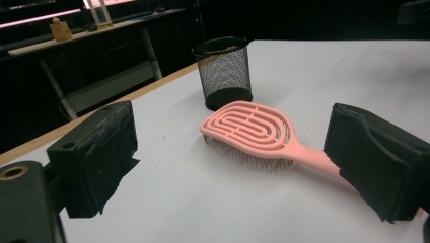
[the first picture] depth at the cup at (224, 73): 0.329 m
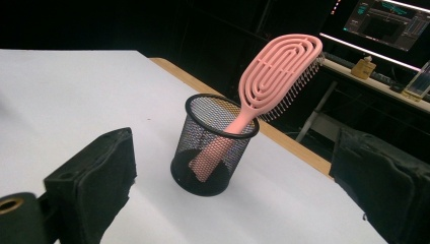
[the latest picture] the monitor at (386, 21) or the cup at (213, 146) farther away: the monitor
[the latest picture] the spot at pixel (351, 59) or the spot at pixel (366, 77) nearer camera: the spot at pixel (366, 77)
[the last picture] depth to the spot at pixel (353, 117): 1.531 m
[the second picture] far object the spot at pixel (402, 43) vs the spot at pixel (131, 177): the spot at pixel (402, 43)
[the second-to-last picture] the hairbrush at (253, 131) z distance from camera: 0.243 m
